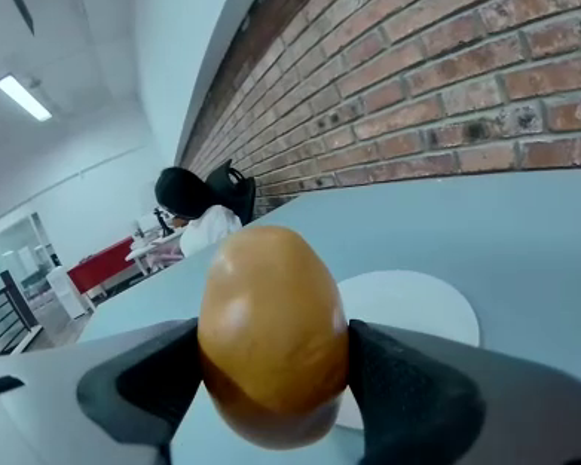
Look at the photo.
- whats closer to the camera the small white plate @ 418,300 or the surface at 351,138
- the small white plate @ 418,300
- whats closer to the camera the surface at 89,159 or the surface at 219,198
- the surface at 219,198
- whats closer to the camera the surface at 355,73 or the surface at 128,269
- the surface at 355,73
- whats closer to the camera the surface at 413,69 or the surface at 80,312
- the surface at 413,69
